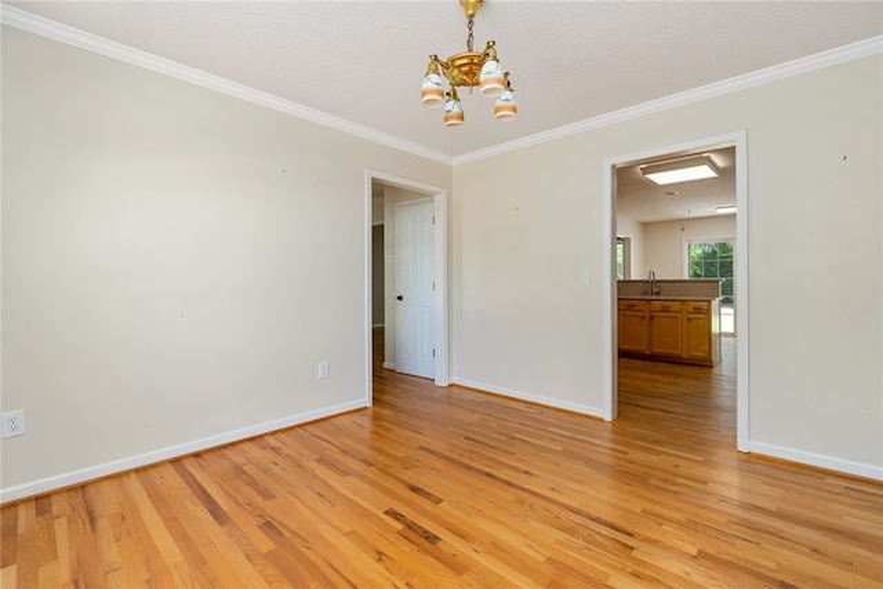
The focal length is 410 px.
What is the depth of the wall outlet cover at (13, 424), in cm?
202.4
